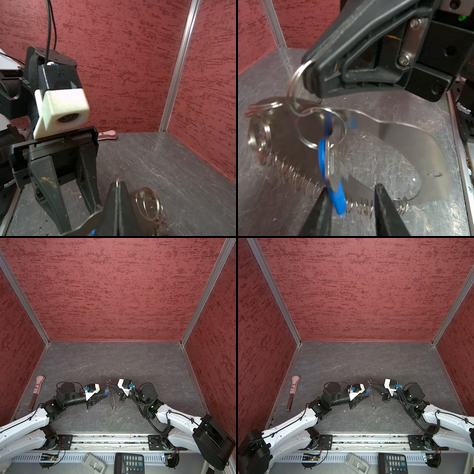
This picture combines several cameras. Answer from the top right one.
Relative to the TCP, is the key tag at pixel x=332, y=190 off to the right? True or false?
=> False.
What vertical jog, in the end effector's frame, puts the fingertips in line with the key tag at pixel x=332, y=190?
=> Up 12mm.
